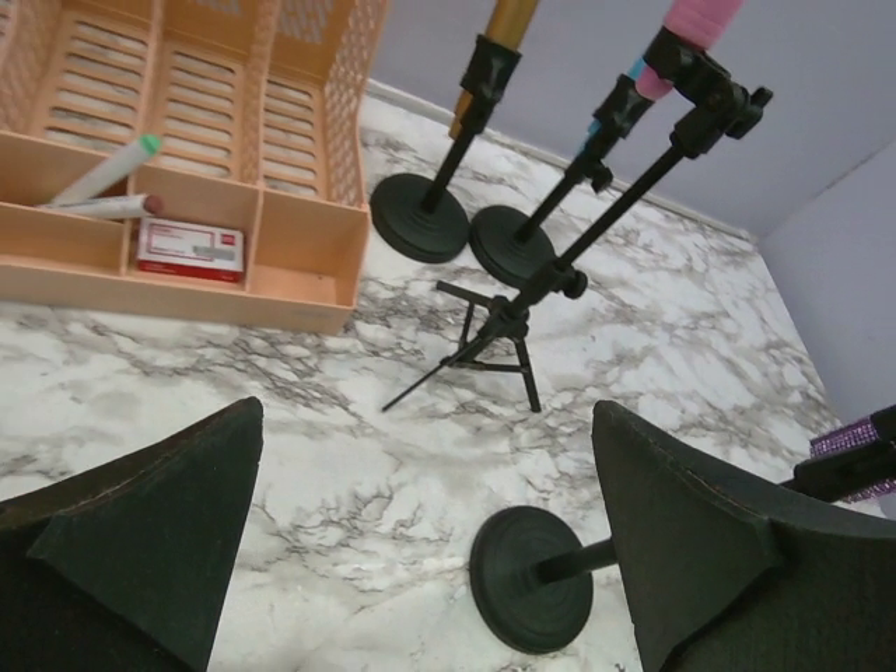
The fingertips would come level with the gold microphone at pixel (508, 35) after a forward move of 41 centimeters.
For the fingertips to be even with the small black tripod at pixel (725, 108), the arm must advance 19 centimeters.
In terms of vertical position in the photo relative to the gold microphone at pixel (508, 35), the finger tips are further down.
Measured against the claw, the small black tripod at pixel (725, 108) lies right.
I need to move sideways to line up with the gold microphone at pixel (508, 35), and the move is 5 centimeters right.
